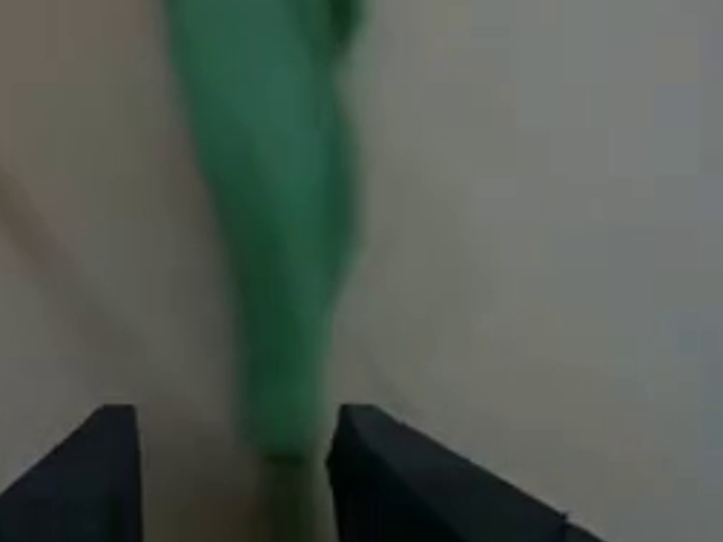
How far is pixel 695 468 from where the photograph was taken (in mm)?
127

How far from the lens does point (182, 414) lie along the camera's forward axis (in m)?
0.113

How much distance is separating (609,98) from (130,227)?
69mm

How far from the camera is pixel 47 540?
6.7 centimetres

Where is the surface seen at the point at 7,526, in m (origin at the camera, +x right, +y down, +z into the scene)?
(-0.027, 0.020, 0.069)

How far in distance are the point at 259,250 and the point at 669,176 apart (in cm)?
5.8

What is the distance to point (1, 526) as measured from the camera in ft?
0.225

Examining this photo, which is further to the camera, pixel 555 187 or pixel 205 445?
pixel 555 187

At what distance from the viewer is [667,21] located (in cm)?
14.6

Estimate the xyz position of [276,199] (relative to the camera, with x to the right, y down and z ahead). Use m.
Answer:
(-0.011, -0.009, 0.122)

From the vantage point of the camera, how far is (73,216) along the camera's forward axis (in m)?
0.117

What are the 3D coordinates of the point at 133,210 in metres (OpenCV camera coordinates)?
(-0.030, -0.008, 0.119)

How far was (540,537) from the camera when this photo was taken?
75 millimetres

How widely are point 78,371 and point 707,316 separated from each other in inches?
3.22

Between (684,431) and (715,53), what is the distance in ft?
0.181

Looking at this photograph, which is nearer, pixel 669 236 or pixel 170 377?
pixel 170 377

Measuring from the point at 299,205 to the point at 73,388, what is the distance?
0.037m

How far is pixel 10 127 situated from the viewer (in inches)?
4.70

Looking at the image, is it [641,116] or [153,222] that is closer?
[153,222]

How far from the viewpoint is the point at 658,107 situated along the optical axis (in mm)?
142

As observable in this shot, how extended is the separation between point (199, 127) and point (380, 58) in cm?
2.8
